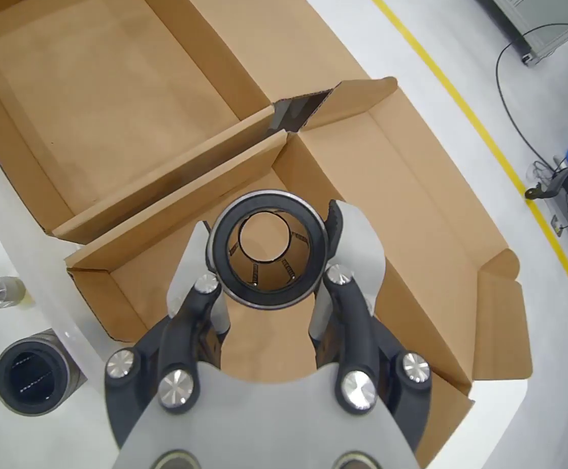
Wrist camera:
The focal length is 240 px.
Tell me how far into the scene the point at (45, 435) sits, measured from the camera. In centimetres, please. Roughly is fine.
20 centimetres.
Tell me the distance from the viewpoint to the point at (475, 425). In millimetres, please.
319 millimetres.
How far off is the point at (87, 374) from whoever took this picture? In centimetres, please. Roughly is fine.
14 centimetres.
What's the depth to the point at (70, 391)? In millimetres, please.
160 millimetres.
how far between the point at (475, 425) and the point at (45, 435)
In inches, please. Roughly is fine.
20 inches.
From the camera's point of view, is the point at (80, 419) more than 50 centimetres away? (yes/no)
No.
